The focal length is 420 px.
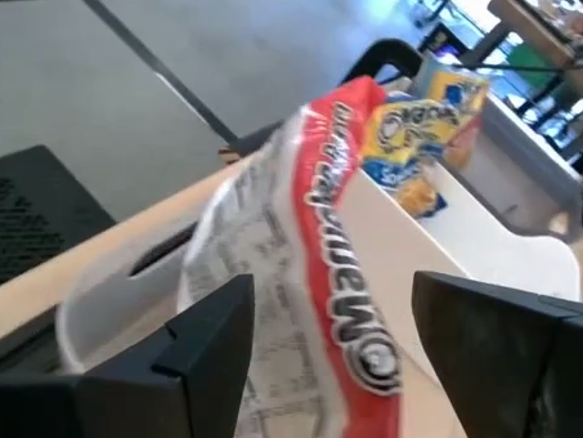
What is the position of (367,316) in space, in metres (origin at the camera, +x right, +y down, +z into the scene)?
(0.020, 0.025, 0.108)

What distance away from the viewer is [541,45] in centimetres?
155.2

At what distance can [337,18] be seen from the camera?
278.5 centimetres

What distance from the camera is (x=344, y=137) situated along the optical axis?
0.149m

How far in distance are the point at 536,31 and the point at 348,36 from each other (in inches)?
53.49

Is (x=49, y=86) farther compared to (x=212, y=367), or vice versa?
(x=49, y=86)

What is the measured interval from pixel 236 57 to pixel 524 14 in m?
1.170

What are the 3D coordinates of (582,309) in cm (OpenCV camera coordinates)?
(4.4, 1.4, 6.2)

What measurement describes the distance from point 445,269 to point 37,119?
1267mm

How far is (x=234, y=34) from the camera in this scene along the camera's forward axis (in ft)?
6.525

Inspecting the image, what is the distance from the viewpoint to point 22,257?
0.396m

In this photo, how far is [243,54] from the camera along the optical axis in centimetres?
191.9

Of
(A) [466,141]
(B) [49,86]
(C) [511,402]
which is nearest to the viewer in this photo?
(C) [511,402]

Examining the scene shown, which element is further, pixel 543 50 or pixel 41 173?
pixel 543 50

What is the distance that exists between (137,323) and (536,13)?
1945 millimetres

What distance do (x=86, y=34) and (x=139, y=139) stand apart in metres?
0.504

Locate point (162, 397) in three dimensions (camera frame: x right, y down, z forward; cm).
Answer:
(-1.6, 2.2, 5.1)

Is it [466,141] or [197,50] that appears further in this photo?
[197,50]

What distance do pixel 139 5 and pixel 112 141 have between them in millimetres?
815

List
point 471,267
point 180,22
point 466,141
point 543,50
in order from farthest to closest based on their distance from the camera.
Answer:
1. point 180,22
2. point 543,50
3. point 466,141
4. point 471,267

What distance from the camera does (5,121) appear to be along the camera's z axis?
1.113 meters

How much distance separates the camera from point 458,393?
8.1 centimetres

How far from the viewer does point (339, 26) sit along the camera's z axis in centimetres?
272.0
